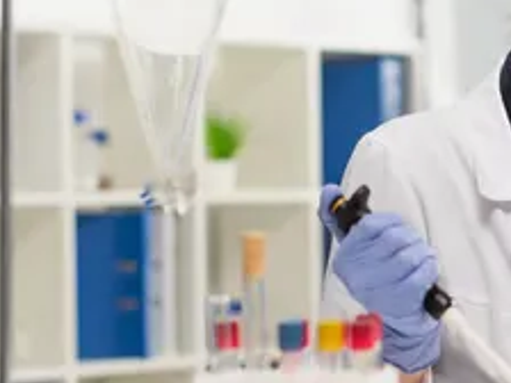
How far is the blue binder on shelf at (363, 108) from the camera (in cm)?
400.0
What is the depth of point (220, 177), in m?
3.686
